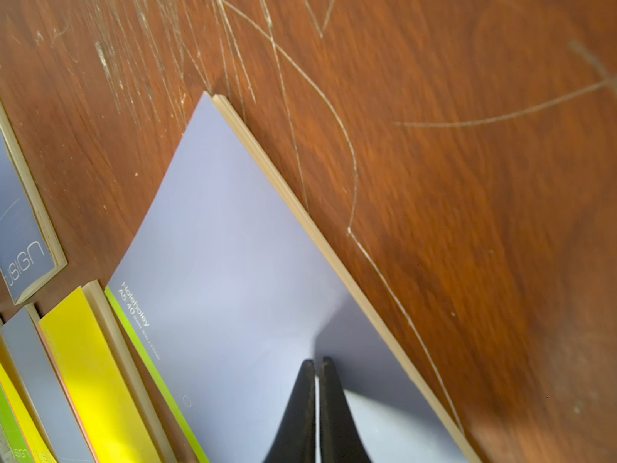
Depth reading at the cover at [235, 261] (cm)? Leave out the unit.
11.3
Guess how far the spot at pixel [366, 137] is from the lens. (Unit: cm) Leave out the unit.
7.5
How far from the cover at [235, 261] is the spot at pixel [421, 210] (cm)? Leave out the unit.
7.8
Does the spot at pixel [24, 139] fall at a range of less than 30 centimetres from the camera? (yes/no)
Yes.
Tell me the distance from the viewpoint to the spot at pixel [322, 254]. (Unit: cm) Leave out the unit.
9.1
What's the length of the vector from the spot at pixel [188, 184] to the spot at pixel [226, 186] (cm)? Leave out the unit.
2.3
